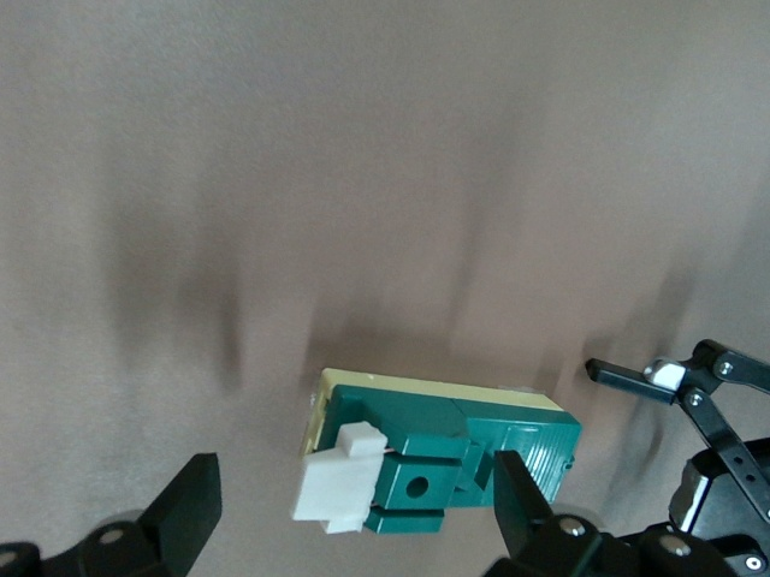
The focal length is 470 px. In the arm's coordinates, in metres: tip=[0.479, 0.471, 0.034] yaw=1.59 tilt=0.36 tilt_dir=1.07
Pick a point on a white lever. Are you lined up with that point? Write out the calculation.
White lever: pixel (343, 475)
Spot straight below the gripper: (357, 459)
Gap right in the picture ≈ -0.007 m
Gap up in the picture ≈ 0.001 m
Picture right, in the arm's axes = (cos(yaw), sin(yaw)) = (cos(1.59), sin(1.59)) = (-0.019, 1.000)
Picture up, in the arm's axes = (-sin(yaw), cos(yaw)) = (-1.000, -0.019)
Move = gap right × picture right + gap up × picture up = -0.007 × (-0.019, 1.000) + 0.001 × (-1.000, -0.019) = (-0.001, -0.007) m
Target = tip + move = (0.479, 0.471) + (-0.001, -0.007) = (0.478, 0.464) m
Length of the move = √((-0.001)² + (-0.007)²) = 0.007 m
Lined up (within 0.02 m)? 0.007 < 0.02, so yes
